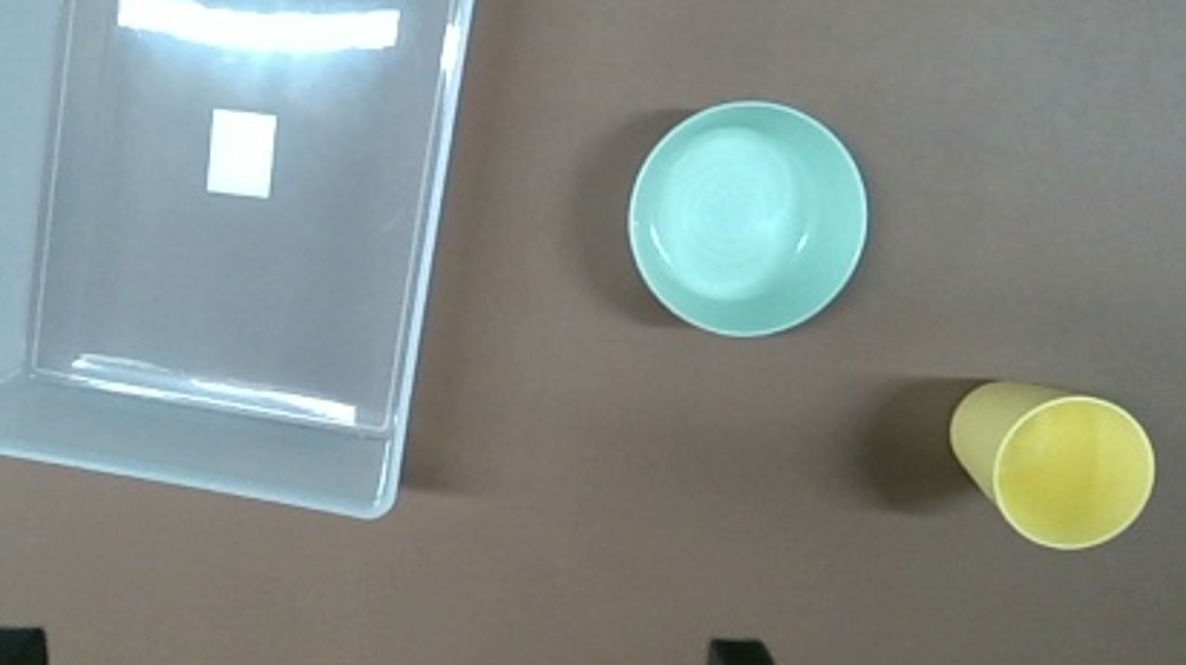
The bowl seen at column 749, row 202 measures 12 cm across.
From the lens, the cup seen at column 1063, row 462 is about 59 cm away.
